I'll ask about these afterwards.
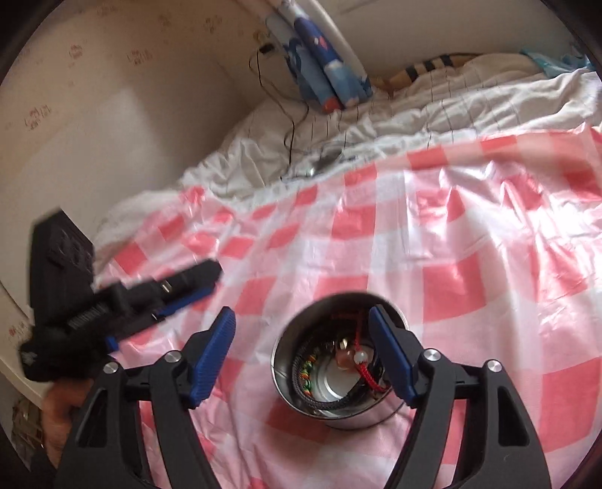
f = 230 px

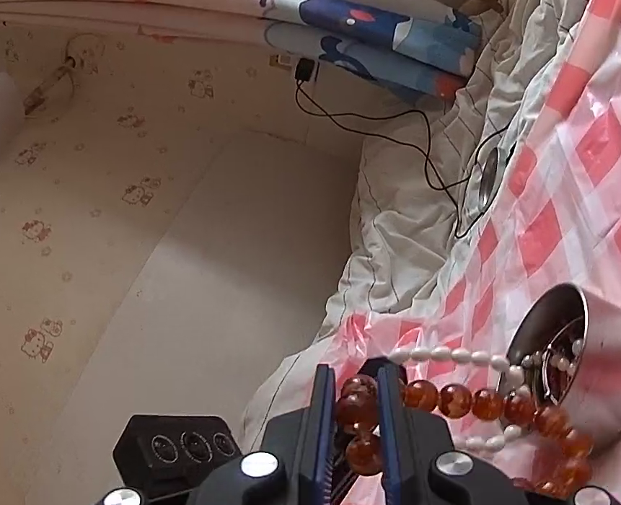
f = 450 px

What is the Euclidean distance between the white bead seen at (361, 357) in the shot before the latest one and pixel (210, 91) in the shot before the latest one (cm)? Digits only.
118.5
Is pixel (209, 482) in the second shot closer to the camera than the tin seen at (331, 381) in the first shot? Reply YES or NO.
YES
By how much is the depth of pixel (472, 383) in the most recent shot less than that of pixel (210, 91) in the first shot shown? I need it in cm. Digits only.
44.1
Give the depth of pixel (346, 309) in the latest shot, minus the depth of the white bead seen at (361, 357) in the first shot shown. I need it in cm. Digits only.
64.2
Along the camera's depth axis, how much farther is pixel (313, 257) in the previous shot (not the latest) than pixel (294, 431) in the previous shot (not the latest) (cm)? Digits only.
13.2
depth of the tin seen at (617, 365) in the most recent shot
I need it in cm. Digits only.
18.0
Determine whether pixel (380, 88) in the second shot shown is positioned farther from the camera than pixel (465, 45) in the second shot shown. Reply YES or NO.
YES
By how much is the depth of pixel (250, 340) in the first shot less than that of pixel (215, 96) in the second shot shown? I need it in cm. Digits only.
116.4
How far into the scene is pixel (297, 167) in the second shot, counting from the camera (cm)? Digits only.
136.9
